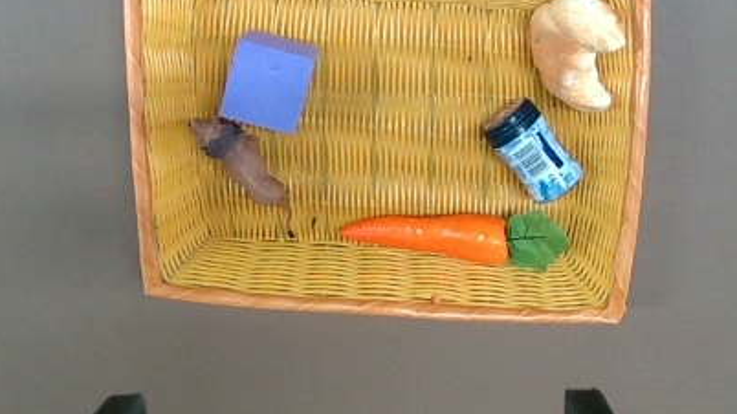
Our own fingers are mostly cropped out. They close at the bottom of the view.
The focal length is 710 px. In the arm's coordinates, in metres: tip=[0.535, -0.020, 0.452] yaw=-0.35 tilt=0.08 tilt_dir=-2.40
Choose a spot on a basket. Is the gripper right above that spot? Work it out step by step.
Basket: at (420, 32)
Where the gripper would land: (408, 115)
Offset right in the picture ≈ 0.011 m
Offset up in the picture ≈ 0.070 m
Picture right, in the arm's axes = (cos(yaw), sin(yaw)) = (cos(-0.35), sin(-0.35)) = (0.939, -0.343)
Picture up, in the arm's axes = (-sin(yaw), cos(yaw)) = (0.343, 0.939)
Move = offset right · picture right + offset up · picture up = 0.011 · (0.939, -0.343) + 0.070 · (0.343, 0.939) = (0.034, 0.062) m
Goal = tip + move = (0.535, -0.020) + (0.034, 0.062) = (0.569, 0.042) m
Length of the move = √(0.034² + 0.062²) = 0.071 m
Lined up (within 0.02 m)? 0.071 ≥ 0.02, so no
